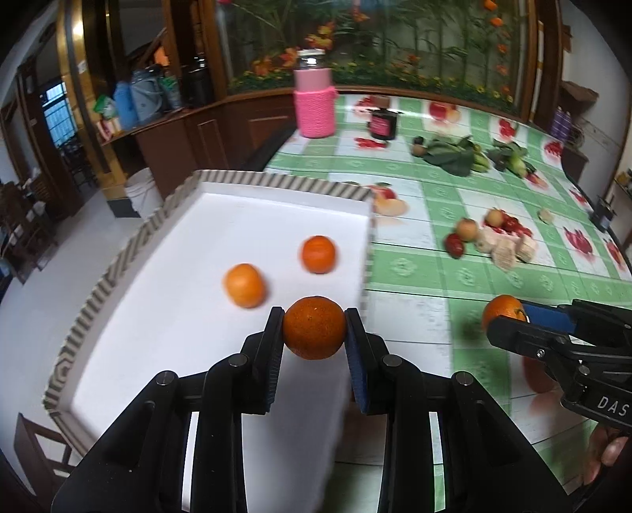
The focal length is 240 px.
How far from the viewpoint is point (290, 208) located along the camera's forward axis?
0.909 feet

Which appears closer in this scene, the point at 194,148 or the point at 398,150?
the point at 398,150

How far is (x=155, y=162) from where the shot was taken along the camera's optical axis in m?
1.239

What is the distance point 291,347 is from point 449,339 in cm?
13.6

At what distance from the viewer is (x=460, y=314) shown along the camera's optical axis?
179 millimetres

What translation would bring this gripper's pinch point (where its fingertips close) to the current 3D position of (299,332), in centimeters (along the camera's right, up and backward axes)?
(-0.6, 0.2, 2.8)

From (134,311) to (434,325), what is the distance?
26.7 cm

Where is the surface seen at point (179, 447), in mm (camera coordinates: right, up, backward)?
(-39, -55, -47)

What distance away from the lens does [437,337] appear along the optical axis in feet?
0.553

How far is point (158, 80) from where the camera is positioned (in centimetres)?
91.8

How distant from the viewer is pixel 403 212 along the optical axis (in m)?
0.276

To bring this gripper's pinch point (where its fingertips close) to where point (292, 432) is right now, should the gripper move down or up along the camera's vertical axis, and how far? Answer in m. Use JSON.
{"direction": "down", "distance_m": 0.078}

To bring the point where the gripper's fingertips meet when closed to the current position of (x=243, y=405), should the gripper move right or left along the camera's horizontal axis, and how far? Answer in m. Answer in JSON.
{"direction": "left", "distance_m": 0.023}

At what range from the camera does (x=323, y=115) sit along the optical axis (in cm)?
41.3

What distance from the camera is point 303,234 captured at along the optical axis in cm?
24.9

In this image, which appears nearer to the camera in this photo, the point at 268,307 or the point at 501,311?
the point at 501,311

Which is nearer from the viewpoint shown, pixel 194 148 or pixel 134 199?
pixel 194 148

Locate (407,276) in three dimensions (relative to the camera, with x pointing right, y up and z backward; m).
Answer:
(0.086, -0.017, -0.213)

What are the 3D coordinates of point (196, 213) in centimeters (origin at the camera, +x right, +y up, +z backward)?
(-14.4, 5.4, -27.2)

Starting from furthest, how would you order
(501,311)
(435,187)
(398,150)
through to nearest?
1. (398,150)
2. (435,187)
3. (501,311)

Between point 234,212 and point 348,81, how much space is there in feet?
3.912

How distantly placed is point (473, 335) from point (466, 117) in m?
0.575

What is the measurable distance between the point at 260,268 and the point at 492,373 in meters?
0.224

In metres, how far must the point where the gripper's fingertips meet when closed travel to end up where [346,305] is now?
0.069

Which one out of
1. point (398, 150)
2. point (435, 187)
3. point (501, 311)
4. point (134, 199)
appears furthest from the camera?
point (134, 199)

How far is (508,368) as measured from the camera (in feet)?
0.451

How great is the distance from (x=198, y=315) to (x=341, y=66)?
4.466ft
